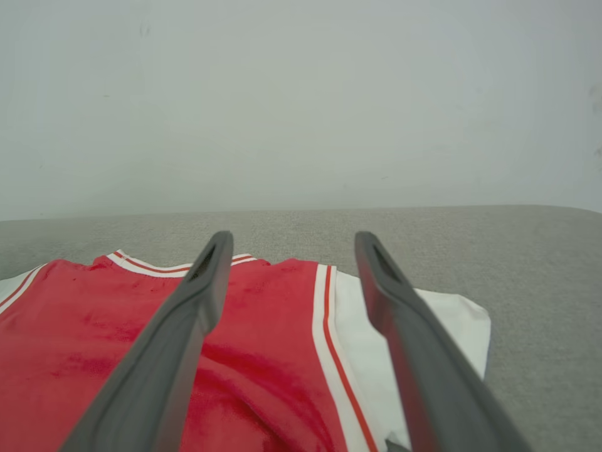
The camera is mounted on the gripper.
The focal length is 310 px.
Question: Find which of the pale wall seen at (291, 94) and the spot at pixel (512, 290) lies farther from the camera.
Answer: the pale wall seen at (291, 94)

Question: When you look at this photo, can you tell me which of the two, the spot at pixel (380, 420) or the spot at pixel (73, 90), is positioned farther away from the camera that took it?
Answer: the spot at pixel (73, 90)

